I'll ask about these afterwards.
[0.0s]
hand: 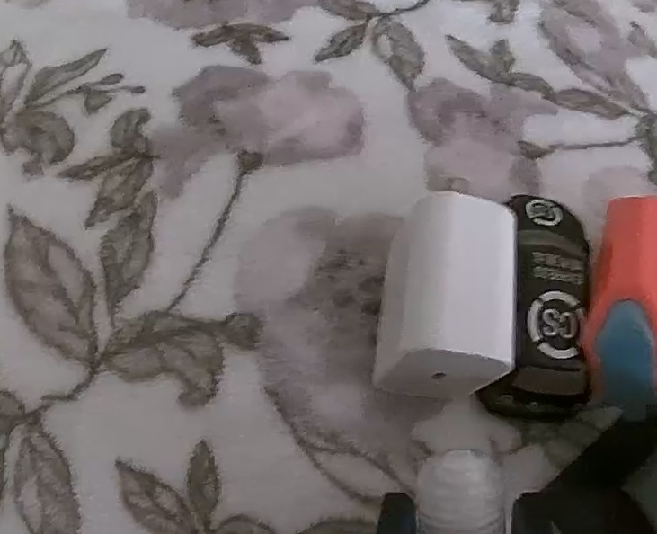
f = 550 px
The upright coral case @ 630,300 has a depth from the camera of 12 centimetres.
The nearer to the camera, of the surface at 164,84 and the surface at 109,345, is the surface at 109,345.
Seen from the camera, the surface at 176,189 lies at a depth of 17 centimetres.
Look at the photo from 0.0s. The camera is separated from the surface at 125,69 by 19 centimetres.
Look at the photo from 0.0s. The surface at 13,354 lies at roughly 14 centimetres from the camera.
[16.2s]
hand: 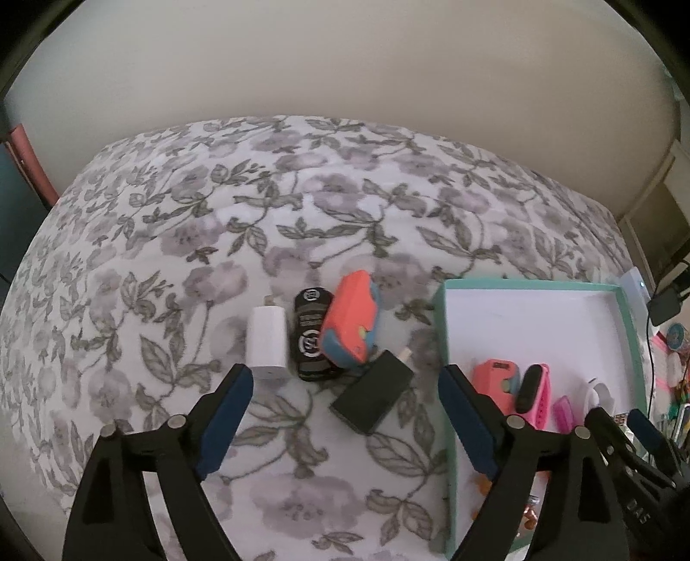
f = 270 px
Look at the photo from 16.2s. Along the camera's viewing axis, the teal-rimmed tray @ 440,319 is 20 centimetres out.
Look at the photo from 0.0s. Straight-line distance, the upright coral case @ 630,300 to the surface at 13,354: 17 centimetres.
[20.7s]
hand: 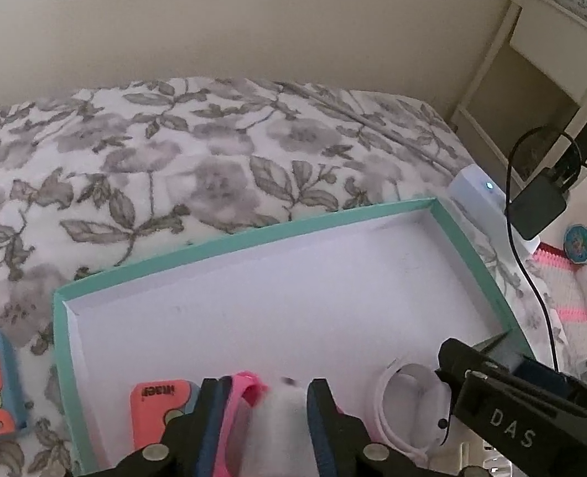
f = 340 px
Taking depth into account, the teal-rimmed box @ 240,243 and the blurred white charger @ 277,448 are 13 centimetres apart.
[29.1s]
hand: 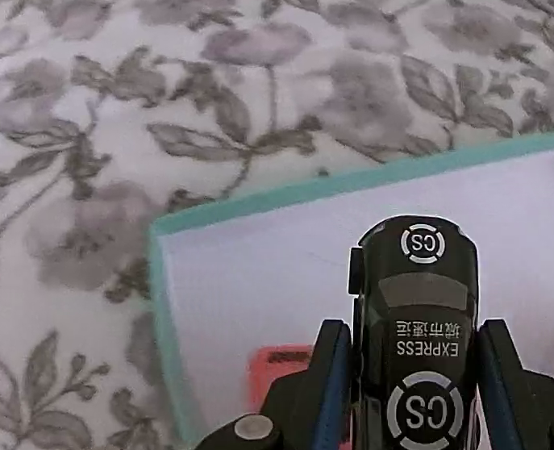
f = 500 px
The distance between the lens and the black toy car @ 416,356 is 10 centimetres.
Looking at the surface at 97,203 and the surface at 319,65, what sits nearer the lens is the surface at 97,203.
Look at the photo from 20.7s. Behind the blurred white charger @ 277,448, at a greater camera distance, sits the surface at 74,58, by 22 centimetres.
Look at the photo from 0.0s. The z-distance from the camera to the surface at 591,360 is 13 centimetres.
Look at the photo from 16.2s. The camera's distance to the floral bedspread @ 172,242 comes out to 24 centimetres.
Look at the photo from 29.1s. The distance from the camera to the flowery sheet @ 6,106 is 29 centimetres.
